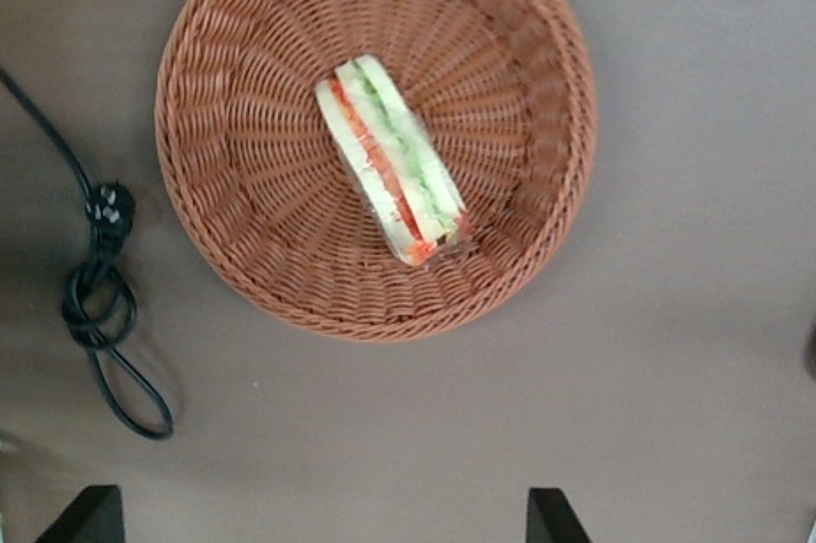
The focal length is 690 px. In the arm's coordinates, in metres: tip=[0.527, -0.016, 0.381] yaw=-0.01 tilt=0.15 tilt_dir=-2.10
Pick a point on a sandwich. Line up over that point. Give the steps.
Sandwich: pixel (393, 158)
Spot straight below the gripper: (391, 238)
Gap right in the image ≈ 0.000 m
Gap up in the image ≈ 0.044 m
Image right, in the arm's axes = (cos(yaw), sin(yaw)) = (cos(-0.01), sin(-0.01)) = (1.000, -0.010)
Image up, in the arm's axes = (-sin(yaw), cos(yaw)) = (0.010, 1.000)
Move = gap right × image right + gap up × image up = 0.000 × (1.000, -0.010) + 0.044 × (0.010, 1.000) = (0.000, 0.044) m
Goal = tip + move = (0.527, -0.016) + (0.000, 0.044) = (0.527, 0.028) m
Length of the move = √(0.000² + 0.044²) = 0.044 m
Already lined up (within 0.02 m)? 0.044 ≥ 0.02, so no
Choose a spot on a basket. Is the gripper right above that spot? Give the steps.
Basket: pixel (262, 110)
Spot straight below the gripper: (391, 238)
Gap right in the image ≈ -0.099 m
Gap up in the image ≈ 0.069 m
Image right, in the arm's axes = (cos(yaw), sin(yaw)) = (cos(-0.01), sin(-0.01)) = (1.000, -0.010)
Image up, in the arm's axes = (-sin(yaw), cos(yaw)) = (0.010, 1.000)
Move = gap right × image right + gap up × image up = -0.099 × (1.000, -0.010) + 0.069 × (0.010, 1.000) = (-0.098, 0.070) m
Goal = tip + move = (0.527, -0.016) + (-0.098, 0.070) = (0.429, 0.054) m
Length of the move = √((-0.098)² + 0.070²) = 0.120 m
Lined up (within 0.02 m)? 0.120 ≥ 0.02, so no
